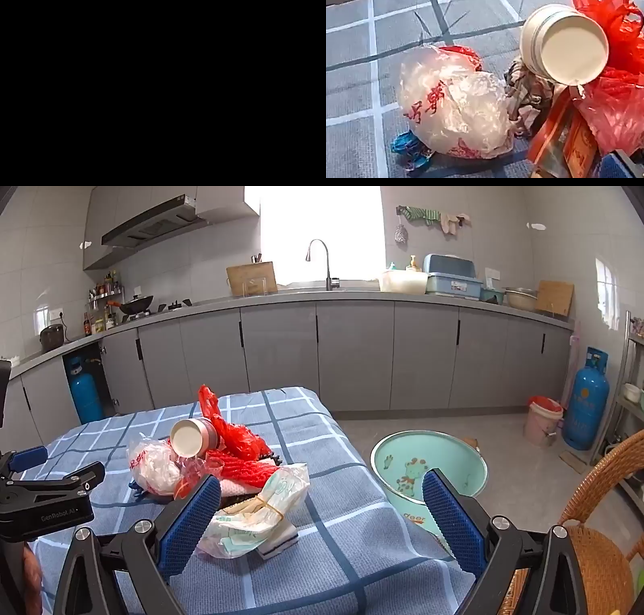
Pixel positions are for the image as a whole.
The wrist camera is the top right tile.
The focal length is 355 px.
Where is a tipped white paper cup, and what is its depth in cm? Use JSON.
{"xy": [563, 48], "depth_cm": 24.8}
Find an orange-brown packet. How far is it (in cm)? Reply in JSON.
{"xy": [560, 160], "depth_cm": 25.4}
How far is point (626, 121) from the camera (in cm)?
22.6
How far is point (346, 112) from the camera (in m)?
0.390
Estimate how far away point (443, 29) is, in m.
0.499
